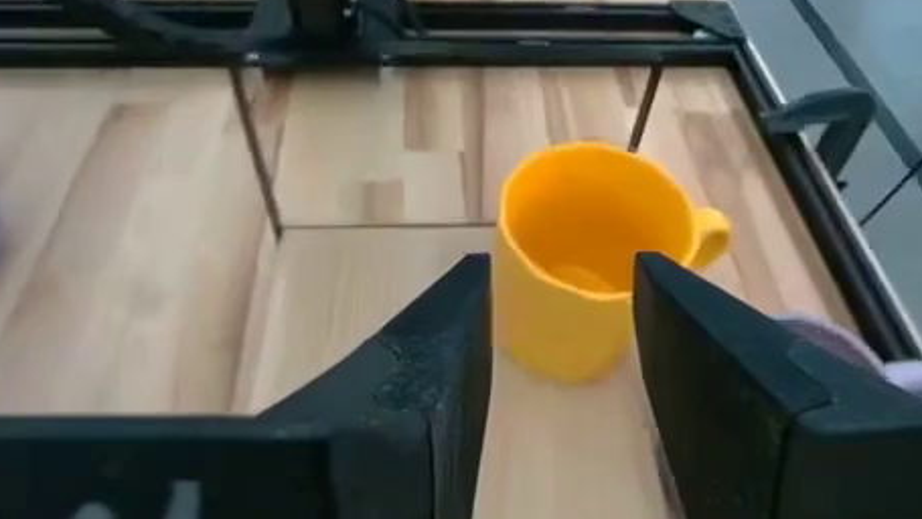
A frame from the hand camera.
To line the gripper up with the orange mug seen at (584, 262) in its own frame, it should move 1.2 inches right and 4.8 inches down.
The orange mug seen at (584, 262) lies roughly 10.2 inches from the fingertips.
